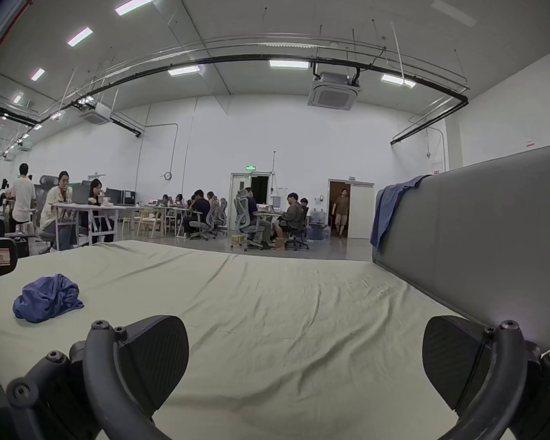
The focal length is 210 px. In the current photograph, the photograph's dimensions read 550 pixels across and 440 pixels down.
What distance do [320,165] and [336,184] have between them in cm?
89.6

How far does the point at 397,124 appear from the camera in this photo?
6.789 metres

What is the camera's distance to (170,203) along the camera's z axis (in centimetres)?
628.5

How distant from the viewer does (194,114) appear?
745.2 cm

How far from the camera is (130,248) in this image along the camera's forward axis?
1.222m

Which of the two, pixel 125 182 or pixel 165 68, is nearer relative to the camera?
pixel 165 68

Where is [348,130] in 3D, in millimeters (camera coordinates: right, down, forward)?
(2674, -3351, 6997)

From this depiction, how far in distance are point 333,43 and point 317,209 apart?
5276 millimetres

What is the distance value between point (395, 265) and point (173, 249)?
1424 mm

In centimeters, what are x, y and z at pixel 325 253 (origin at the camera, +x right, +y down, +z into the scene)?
(106.2, 73.0, 431.5)

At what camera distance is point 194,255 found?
4.200 feet

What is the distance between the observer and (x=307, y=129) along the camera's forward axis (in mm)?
7130

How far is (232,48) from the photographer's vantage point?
4.441 metres

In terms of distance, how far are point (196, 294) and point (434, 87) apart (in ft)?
17.334

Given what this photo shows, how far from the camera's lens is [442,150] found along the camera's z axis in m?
5.763

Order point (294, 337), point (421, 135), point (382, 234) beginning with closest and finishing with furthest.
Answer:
point (294, 337) → point (382, 234) → point (421, 135)

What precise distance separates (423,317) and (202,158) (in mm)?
8137

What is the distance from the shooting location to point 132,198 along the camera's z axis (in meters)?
7.588

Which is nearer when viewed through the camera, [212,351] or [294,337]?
[212,351]

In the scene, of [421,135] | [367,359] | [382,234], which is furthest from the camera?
[421,135]

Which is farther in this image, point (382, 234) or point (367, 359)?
point (382, 234)

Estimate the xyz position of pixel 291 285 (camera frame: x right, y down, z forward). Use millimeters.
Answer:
(65, 281, 862)

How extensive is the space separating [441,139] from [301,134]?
540.5 centimetres
